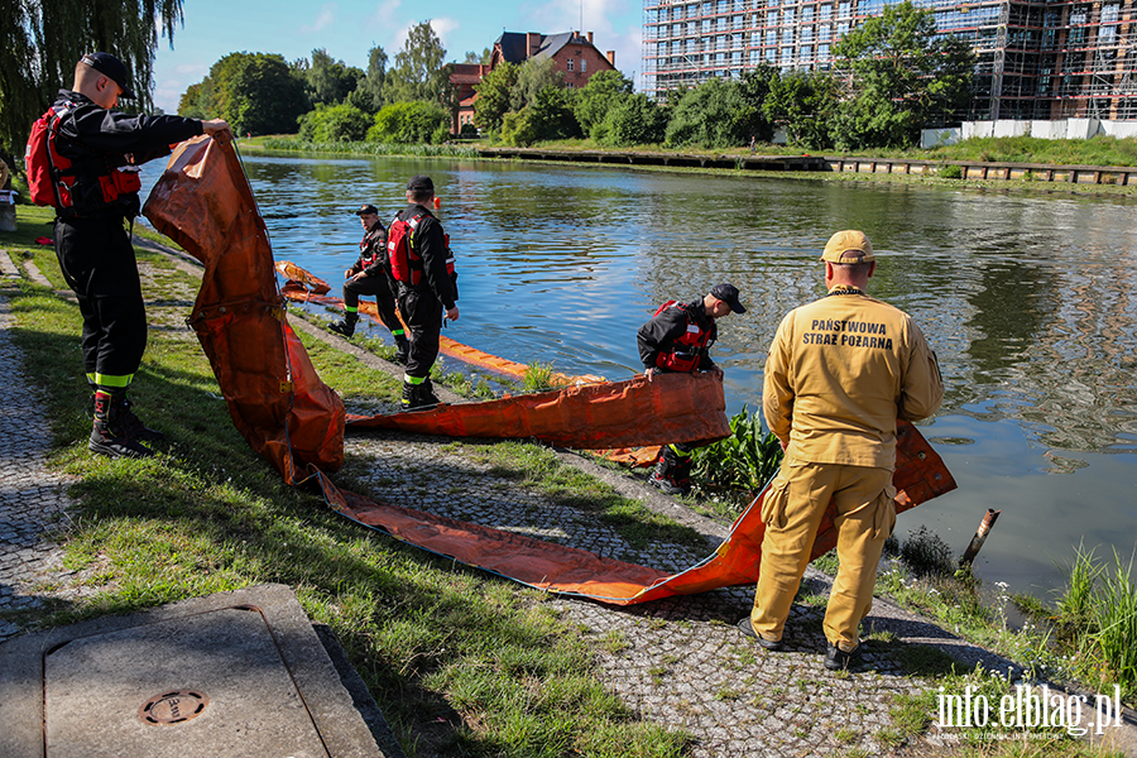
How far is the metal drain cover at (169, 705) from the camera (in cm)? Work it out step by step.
Edges: (138, 715), (209, 699)
True span ≈ 23.7 cm
Span in pixels = √((209 - 138)² + (715 - 699)²) = 73 px
Focal length ≈ 790 px
Depth = focal length × true span / span in pixels = 790 × 23.7 / 73 = 256.5 cm
